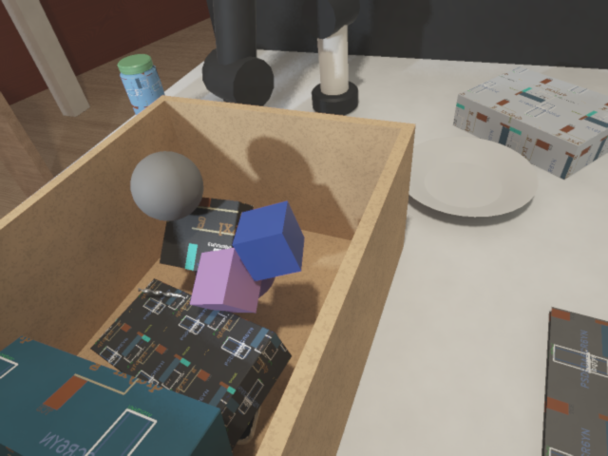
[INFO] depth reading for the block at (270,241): 12.7 in
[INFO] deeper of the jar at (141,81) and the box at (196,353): The jar
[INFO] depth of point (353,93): 29.6 in
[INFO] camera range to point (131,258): 19.4 in
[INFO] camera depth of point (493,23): 32.1 in
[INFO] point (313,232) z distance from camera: 21.5 in
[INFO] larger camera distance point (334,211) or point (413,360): Point (334,211)
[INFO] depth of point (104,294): 18.3 in
